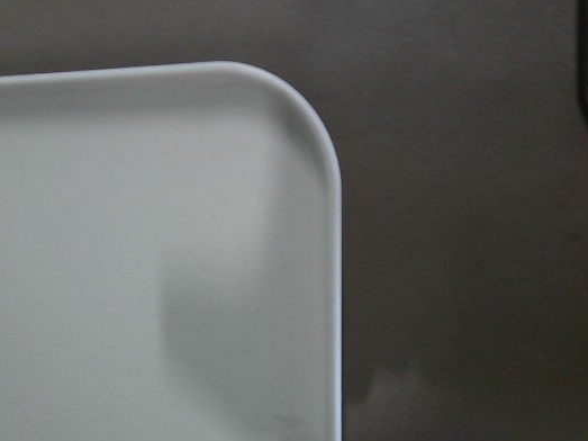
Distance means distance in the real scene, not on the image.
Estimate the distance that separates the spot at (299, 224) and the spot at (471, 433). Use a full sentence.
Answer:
The direct distance between the spot at (299, 224) and the spot at (471, 433) works out to 9.7 cm.
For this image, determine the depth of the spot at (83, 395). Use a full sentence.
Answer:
Judging by eye, the spot at (83, 395) is 20.7 cm from the camera.
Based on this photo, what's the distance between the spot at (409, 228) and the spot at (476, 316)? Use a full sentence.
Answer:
A string stretched from the spot at (409, 228) to the spot at (476, 316) would measure 3.9 cm.
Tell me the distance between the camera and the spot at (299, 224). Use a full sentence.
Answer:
The range from the camera to the spot at (299, 224) is 18.7 cm.
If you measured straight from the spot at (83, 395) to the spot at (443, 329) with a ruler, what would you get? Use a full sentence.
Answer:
The distance of the spot at (83, 395) from the spot at (443, 329) is about 14.1 cm.
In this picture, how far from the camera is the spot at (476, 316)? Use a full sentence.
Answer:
From where the picture was taken, the spot at (476, 316) is about 18.8 cm away.
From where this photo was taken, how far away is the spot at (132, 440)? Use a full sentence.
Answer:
The picture puts the spot at (132, 440) at a depth of 20.5 cm.
